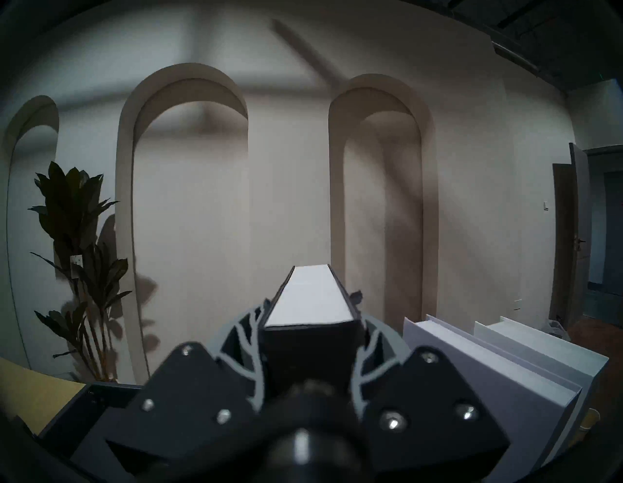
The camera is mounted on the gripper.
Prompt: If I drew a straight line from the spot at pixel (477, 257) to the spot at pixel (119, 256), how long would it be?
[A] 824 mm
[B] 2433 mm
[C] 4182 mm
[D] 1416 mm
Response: [B] 2433 mm

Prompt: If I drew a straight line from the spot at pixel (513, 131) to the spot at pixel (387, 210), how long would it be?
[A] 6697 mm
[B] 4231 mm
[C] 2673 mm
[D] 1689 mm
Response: [D] 1689 mm

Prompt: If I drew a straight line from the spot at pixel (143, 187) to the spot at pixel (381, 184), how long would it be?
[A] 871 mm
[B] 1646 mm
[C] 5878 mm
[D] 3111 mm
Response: [B] 1646 mm

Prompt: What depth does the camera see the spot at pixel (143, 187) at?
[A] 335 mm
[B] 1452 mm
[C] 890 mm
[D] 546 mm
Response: [B] 1452 mm

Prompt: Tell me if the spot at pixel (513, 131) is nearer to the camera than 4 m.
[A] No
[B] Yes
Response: [B] Yes

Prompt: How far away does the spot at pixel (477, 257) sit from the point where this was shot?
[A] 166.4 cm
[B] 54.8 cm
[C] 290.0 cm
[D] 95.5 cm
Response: [A] 166.4 cm

